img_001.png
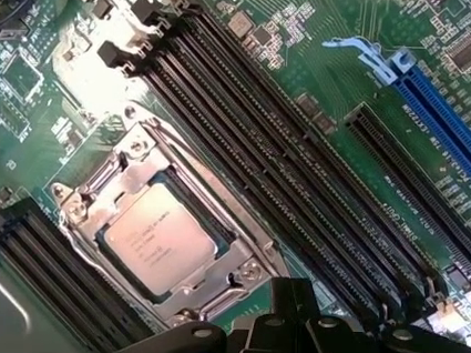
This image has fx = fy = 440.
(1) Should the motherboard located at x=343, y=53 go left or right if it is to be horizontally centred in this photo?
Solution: left
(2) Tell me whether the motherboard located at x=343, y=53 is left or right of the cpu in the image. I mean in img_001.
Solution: right
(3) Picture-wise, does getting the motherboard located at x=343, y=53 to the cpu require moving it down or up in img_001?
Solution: down
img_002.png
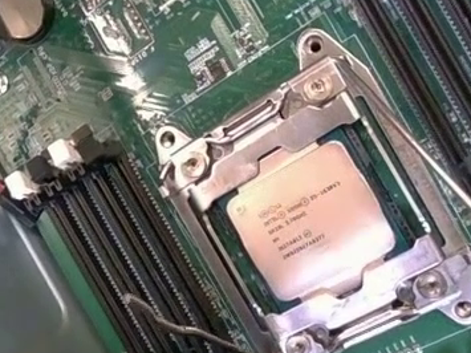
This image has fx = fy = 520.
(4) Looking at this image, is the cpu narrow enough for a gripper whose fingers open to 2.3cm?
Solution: no
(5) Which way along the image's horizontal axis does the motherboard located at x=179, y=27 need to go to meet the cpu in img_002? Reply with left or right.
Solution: right
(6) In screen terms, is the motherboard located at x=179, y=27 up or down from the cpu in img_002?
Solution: up
